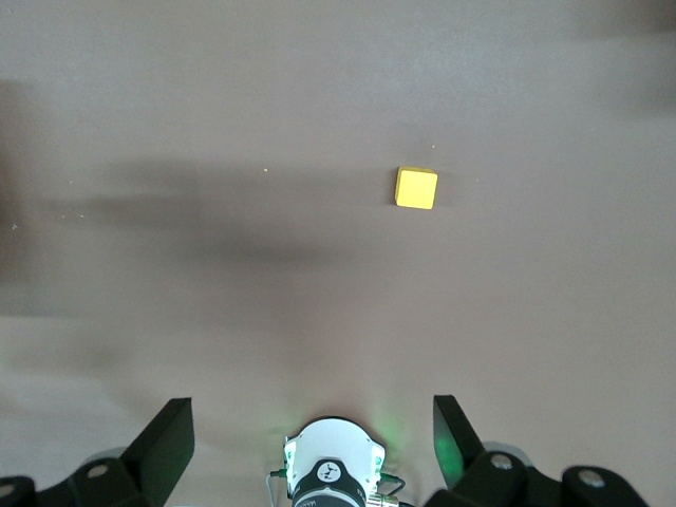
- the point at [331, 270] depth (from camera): 0.661 metres
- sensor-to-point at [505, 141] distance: 0.579 metres
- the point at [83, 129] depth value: 0.611 metres
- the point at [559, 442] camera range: 0.743 metres
